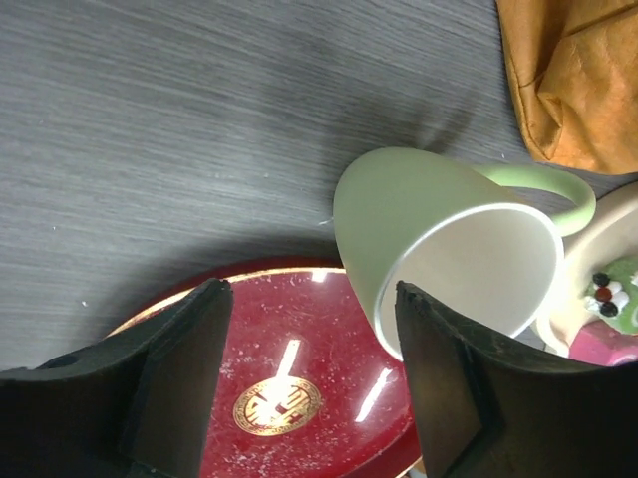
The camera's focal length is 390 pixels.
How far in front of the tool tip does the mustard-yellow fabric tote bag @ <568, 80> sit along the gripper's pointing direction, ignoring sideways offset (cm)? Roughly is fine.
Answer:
10 cm
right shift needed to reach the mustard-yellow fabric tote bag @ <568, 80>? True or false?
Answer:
true
